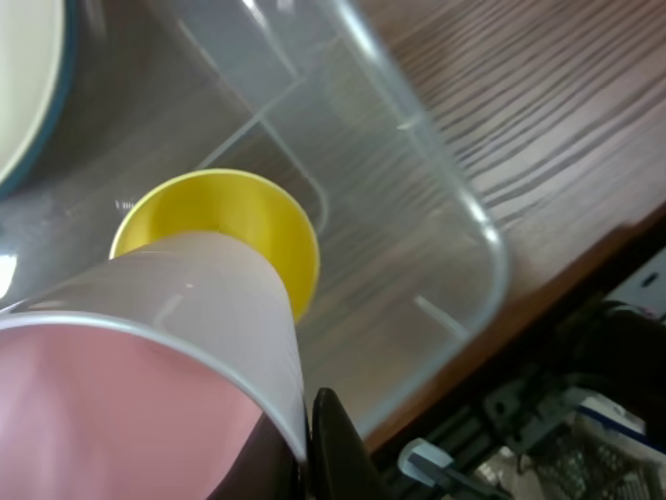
Estimate how far from the lens the surface at (588, 299) is.
Answer: 0.34 m
Distance from camera to the surface at (627, 131) minus distance to the surface at (326, 421): what is it?
Answer: 0.26 m
Distance of the surface at (366, 465) from camera < 0.1 m? (yes/no)
Answer: yes
Is the surface at (519, 427) nearer than 0.56 m to the camera or not? (yes/no)
Answer: yes
what's the real distance the surface at (519, 427) to the surface at (416, 459)
Answer: 0.08 m
I need to know if the surface at (416, 459) is closer than 0.17 m to the camera. (yes/no)
Answer: no
